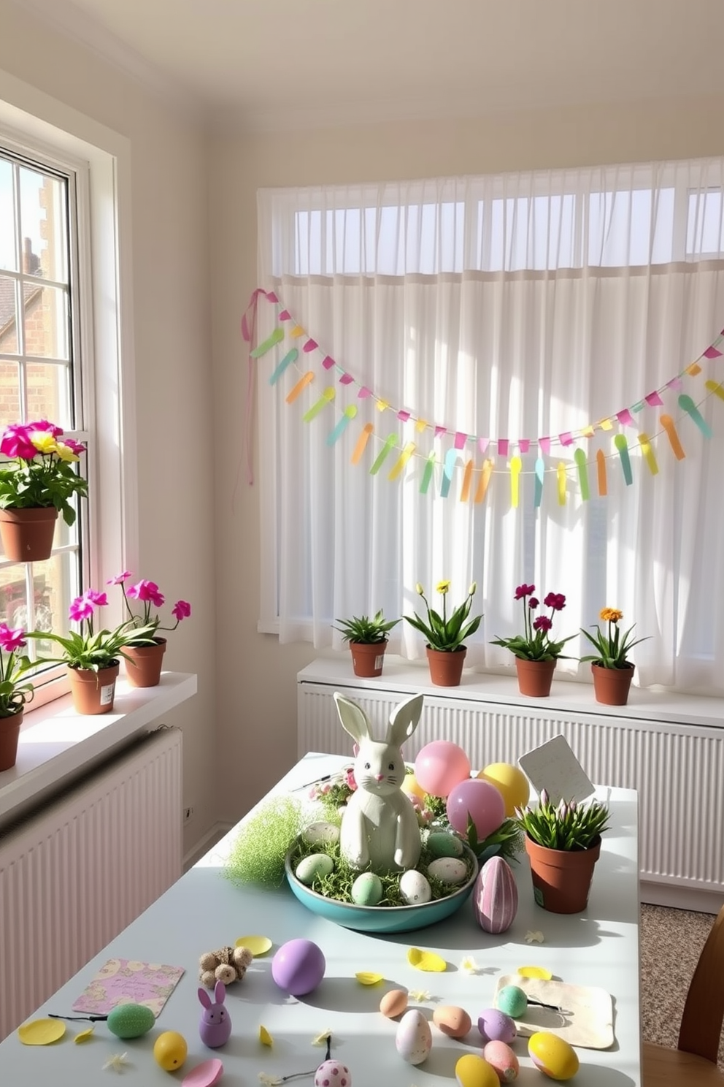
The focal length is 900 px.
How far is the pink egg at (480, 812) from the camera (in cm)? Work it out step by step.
Edges: (480, 779), (480, 841)
Actual size: about 12.1 cm
Size in pixels = 841 - 779 = 62 px
Depth = focal length * actual size / size in pixels = 900 * 12.1 / 62 = 175.6 cm
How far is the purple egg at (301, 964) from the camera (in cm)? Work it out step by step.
Edges: (298, 938), (298, 997)
Actual size: about 8.9 cm
Size in pixels = 997 - 938 = 59 px
Depth = focal length * actual size / size in pixels = 900 * 8.9 / 59 = 135.8 cm
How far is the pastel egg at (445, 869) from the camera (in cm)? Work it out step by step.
Edges: (427, 871), (467, 871)
Actual size: about 7.1 cm
Size in pixels = 467 - 427 = 40 px
Depth = focal length * actual size / size in pixels = 900 * 7.1 / 40 = 159.8 cm
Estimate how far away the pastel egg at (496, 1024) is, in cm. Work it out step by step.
Edges: (477, 1026), (515, 1026)
Actual size: about 5.4 cm
Size in pixels = 515 - 477 = 38 px
Depth = focal length * actual size / size in pixels = 900 * 5.4 / 38 = 127.9 cm
